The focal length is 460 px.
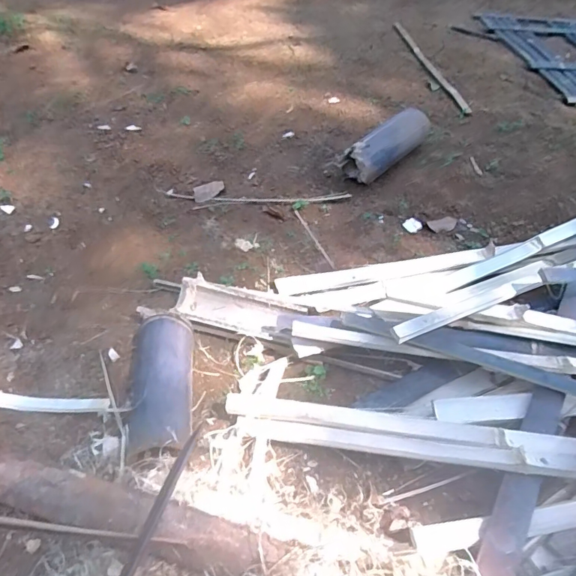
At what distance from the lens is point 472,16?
7.102 feet

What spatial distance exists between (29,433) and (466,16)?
2.425 m

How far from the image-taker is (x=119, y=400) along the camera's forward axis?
743 mm

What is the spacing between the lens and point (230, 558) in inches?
21.94

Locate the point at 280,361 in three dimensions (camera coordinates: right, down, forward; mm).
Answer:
(-13, 129, 812)

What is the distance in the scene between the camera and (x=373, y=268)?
0.995m

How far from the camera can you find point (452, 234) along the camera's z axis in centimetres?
114.7

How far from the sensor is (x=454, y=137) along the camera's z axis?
142.2cm

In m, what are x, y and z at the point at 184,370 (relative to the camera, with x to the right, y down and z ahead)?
(-0.166, 0.132, 0.741)

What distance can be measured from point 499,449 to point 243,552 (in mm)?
381

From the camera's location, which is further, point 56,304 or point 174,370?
point 56,304

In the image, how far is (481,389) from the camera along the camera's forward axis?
80.3 centimetres

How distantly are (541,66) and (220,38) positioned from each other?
129.2 cm

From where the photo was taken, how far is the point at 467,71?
177.9 centimetres

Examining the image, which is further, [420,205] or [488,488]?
[420,205]

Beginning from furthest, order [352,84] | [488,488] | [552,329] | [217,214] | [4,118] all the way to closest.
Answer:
1. [352,84]
2. [4,118]
3. [217,214]
4. [552,329]
5. [488,488]

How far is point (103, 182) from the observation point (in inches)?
45.37

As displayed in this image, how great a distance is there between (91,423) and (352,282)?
548 mm

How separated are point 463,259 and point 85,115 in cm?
113.5

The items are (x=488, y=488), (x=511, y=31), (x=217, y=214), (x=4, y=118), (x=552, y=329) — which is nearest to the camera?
(x=488, y=488)

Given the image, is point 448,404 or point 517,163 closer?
point 448,404

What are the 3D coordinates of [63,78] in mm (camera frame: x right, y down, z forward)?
(-717, -669, 1469)

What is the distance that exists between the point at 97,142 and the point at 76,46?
61.9 cm
